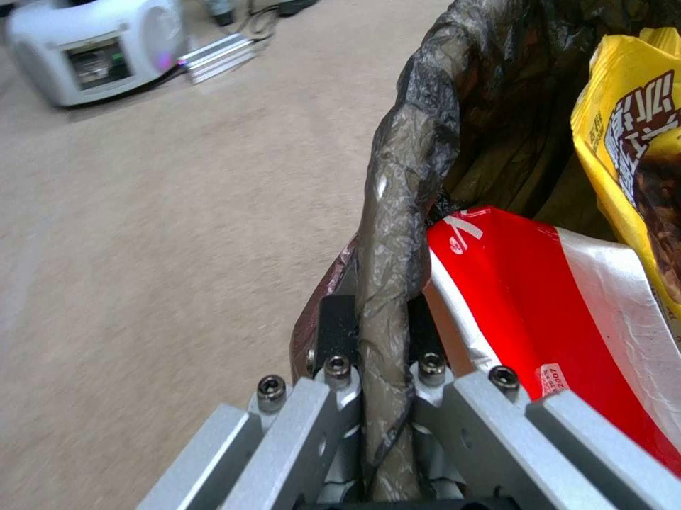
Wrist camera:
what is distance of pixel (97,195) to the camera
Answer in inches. It's roughly 32.2in from the lens.
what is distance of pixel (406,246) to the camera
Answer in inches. It's roughly 4.6in from the lens.
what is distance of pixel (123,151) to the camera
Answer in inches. It's roughly 36.3in from the lens.
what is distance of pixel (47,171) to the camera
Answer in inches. It's roughly 35.7in from the lens.
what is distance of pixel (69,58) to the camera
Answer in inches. It's roughly 42.3in from the lens.
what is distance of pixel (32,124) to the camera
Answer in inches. It's roughly 43.4in from the lens.
